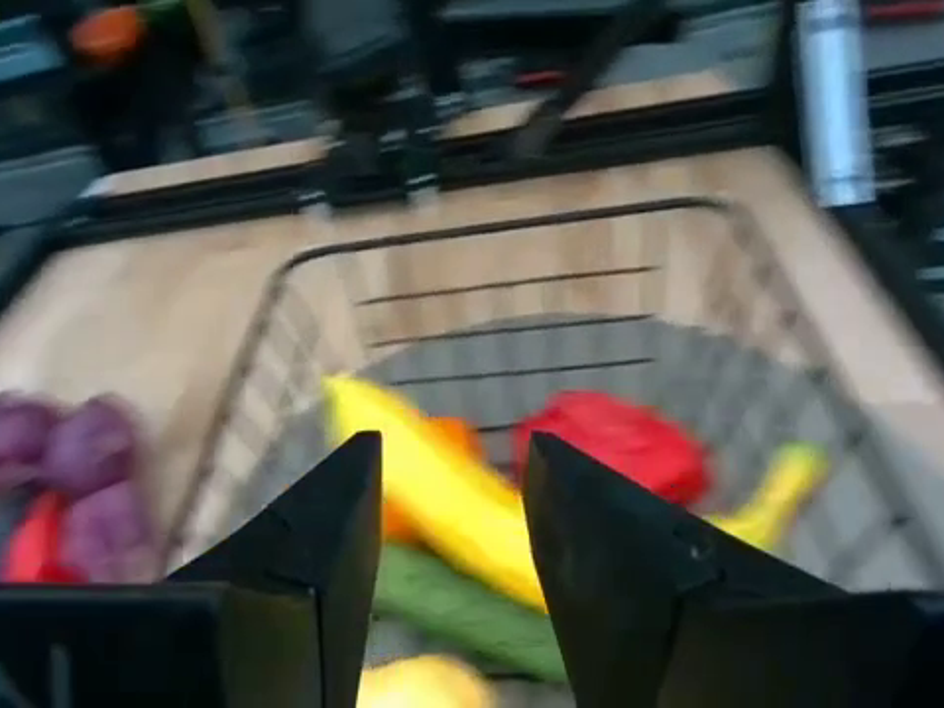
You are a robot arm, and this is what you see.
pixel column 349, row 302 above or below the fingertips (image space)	above
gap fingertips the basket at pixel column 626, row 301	400 millimeters
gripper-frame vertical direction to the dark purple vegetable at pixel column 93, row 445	down
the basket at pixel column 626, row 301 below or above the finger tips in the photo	above
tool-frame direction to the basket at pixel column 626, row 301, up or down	down
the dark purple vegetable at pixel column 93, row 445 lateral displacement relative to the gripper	194 millimeters left
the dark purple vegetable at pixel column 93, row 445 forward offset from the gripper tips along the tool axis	248 millimeters
